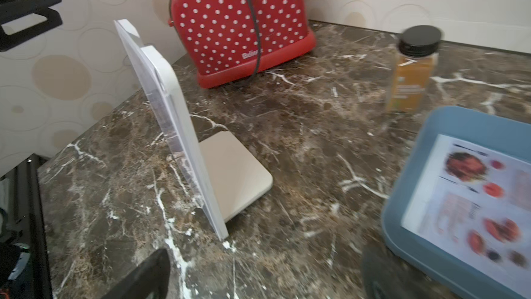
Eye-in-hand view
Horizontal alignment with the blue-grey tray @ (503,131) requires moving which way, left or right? right
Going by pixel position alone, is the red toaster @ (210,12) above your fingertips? yes
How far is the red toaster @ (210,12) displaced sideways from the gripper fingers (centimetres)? left: 9.8 centimetres
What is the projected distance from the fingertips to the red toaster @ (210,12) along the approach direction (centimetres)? 34.7 centimetres
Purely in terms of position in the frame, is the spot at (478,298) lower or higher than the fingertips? lower
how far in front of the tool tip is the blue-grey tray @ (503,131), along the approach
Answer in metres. 0.149 metres
